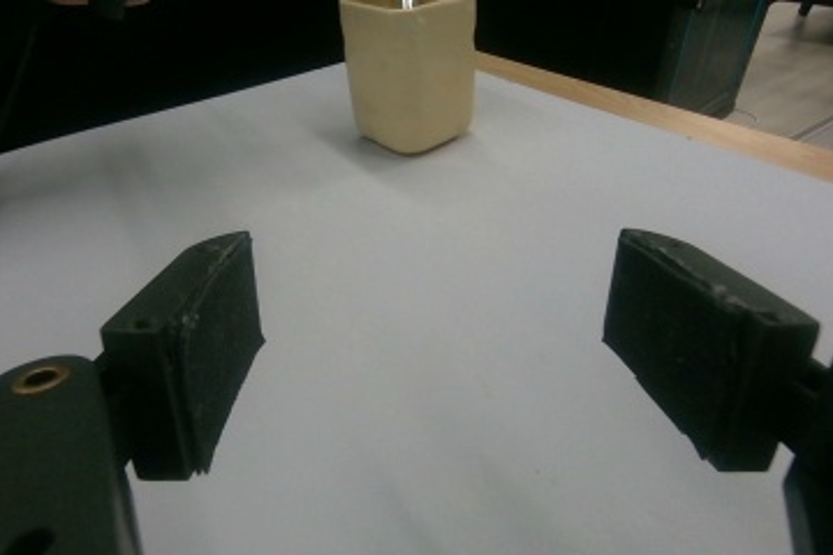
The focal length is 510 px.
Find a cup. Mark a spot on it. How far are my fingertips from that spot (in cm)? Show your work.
Where the fingertips would meet: pixel (436, 306), depth ≈ 11.2 cm
Cup: pixel (410, 54), depth ≈ 35.5 cm
Forward = object depth - fingertip depth = 35.5 - 11.2 = 24.3 cm
Right of the fingertips ≈ 0.1 cm
Down from the fingertips ≈ -16.4 cm
Straight-line distance = √(forward² + right² + down²) = √(24.3² + 0.1² + (-16.4)²) = 29.3 cm
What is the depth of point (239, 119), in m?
0.511
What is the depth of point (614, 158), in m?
0.384
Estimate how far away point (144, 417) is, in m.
0.072
